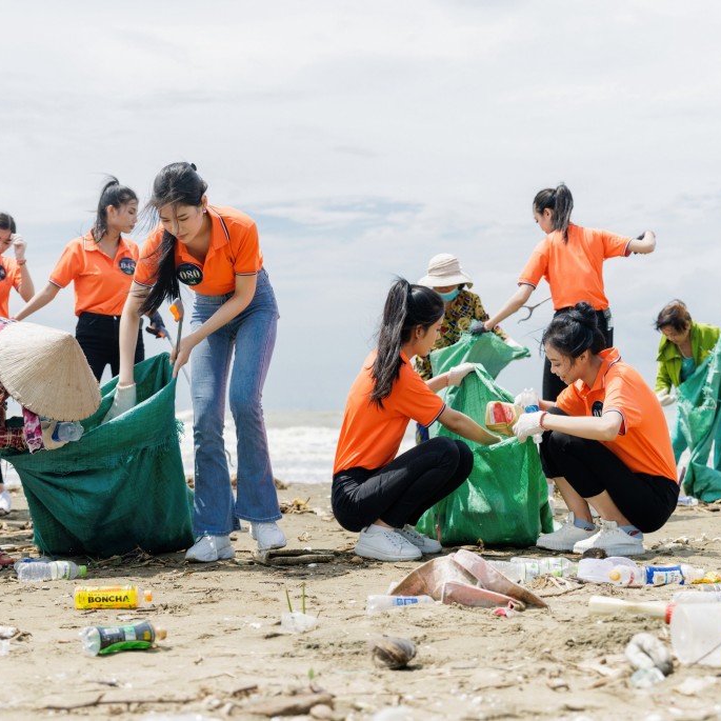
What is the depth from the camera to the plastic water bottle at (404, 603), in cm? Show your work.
Opposite edges: (366, 612), (435, 601)
Actual size parallel to the image plane ≈ 23.3 cm
Size in pixels = √((435 - 366)² + (612 - 601)²) = 70 px
Focal length ≈ 1100 px
Depth = focal length × actual size / size in pixels = 1100 × 23.3 / 70 = 366.1 cm
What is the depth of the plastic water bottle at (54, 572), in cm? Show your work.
Opposite edges: (15, 571), (86, 569)
Actual size parallel to the image plane ≈ 29.6 cm
Size in pixels = √((86 - 15)² + (571 - 569)²) = 71 px
Depth = focal length × actual size / size in pixels = 1100 × 29.6 / 71 = 458.6 cm
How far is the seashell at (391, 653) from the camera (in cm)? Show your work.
Opposite edges: (371, 651), (417, 651)
Actual size parallel to the image plane ≈ 12.1 cm
Size in pixels = 417 - 371 = 46 px
Depth = focal length × actual size / size in pixels = 1100 × 12.1 / 46 = 289.3 cm
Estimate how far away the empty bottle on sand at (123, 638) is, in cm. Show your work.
Opposite edges: (81, 642), (166, 633)
Actual size parallel to the image plane ≈ 24.2 cm
Size in pixels = √((166 - 81)² + (642 - 633)²) = 85 px
Depth = focal length × actual size / size in pixels = 1100 × 24.2 / 85 = 313.2 cm
